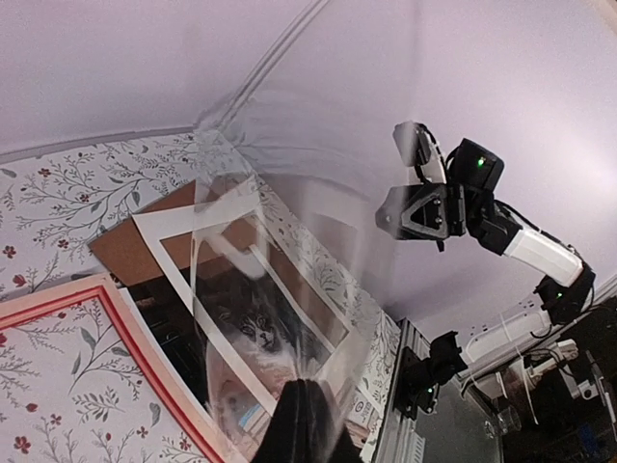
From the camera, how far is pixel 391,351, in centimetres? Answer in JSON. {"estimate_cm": 70.1}
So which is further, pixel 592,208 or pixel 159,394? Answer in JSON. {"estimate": "pixel 592,208"}
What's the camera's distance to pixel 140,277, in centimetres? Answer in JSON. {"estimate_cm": 38.9}
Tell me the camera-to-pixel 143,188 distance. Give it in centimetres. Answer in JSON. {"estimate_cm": 49.8}
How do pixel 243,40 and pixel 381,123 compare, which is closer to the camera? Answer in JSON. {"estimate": "pixel 243,40"}
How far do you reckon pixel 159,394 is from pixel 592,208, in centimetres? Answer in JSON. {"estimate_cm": 93.5}
